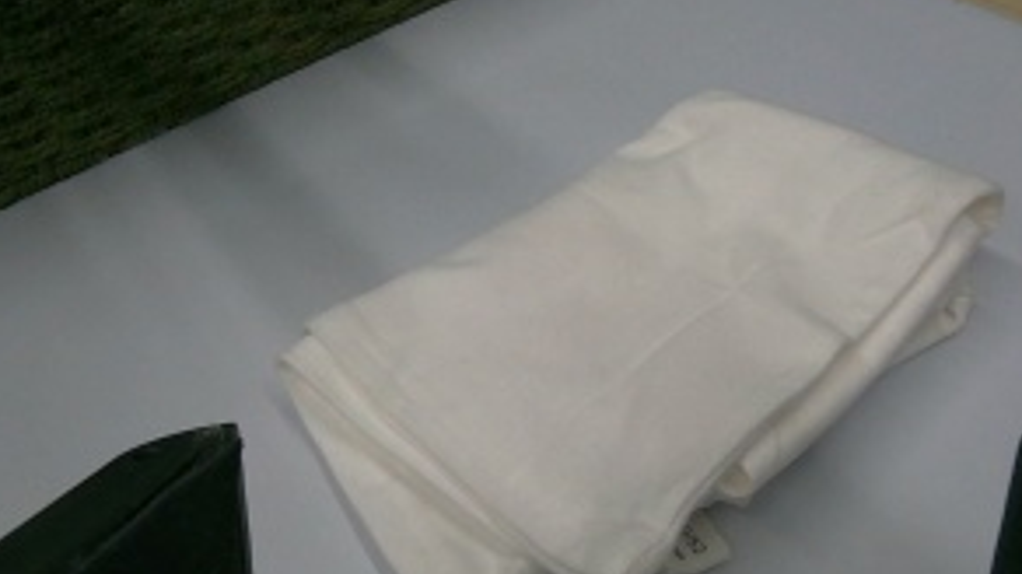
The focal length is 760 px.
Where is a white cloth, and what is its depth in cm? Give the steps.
Pixel: (575, 383)
Endpoints: (365, 521), (960, 171)
Apparent span = √((960 - 365)² + (521 - 171)²) = 690 px
Physical span ≈ 21.4 cm
Distance = focal length × physical span / apparent span = 760 × 21.4 / 690 = 23.6 cm
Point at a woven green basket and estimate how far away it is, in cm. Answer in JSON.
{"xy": [33, 68], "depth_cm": 31.6}
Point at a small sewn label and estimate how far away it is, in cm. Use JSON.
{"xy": [698, 551], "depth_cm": 21.7}
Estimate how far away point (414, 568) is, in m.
0.216
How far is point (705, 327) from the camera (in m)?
0.232
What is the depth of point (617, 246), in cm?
26.2
